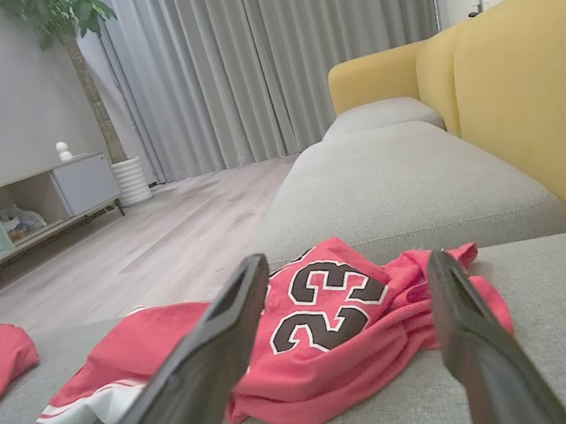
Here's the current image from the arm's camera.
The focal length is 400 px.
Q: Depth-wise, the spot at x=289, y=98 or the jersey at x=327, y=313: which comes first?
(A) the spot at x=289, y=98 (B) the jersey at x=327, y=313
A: (B) the jersey at x=327, y=313
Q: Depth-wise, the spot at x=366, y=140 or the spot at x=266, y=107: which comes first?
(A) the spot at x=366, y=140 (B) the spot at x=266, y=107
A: (A) the spot at x=366, y=140
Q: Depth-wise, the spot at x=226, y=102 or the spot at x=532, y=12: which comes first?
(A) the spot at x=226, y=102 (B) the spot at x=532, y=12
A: (B) the spot at x=532, y=12
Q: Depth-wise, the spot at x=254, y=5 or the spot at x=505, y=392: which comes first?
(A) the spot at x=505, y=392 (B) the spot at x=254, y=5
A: (A) the spot at x=505, y=392
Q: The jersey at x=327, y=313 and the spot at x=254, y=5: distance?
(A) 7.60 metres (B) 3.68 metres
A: (B) 3.68 metres
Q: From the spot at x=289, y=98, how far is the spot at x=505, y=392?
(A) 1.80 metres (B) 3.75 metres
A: (B) 3.75 metres
